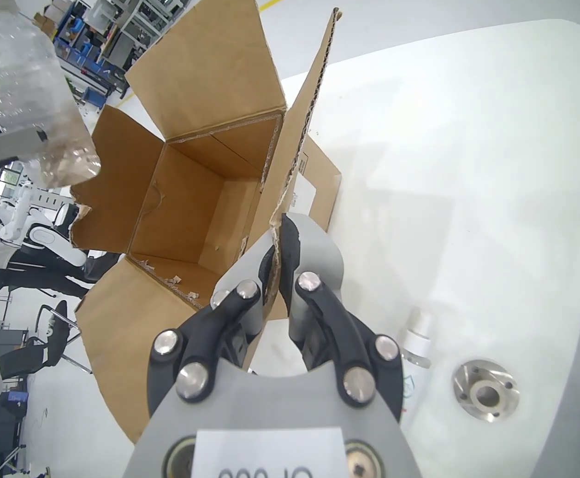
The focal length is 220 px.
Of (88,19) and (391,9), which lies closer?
(391,9)

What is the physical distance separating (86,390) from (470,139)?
3276 millimetres

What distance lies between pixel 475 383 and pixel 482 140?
0.891 ft

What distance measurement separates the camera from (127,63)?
3767mm

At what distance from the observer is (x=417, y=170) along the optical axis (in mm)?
295

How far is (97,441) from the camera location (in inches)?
67.94

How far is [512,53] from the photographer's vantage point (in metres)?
0.248

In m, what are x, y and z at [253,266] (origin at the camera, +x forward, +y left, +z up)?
(0.100, 0.017, -0.012)

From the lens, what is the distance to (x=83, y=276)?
5.954 feet

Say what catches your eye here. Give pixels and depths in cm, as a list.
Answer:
- open cardboard box (187, 204): 44.1 cm
- round metal flange (485, 391): 19.9 cm
- small white spray bottle (417, 340): 23.6 cm

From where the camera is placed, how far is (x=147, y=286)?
28.0cm

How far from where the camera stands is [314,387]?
62 millimetres

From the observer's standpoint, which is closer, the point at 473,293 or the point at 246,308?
the point at 246,308

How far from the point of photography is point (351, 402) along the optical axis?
5.9 cm

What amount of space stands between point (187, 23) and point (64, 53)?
652.2 cm

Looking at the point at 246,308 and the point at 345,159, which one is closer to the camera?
the point at 246,308

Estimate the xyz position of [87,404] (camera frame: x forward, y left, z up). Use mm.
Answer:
(1941, 1932, -1592)

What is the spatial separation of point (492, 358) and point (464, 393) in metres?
0.045
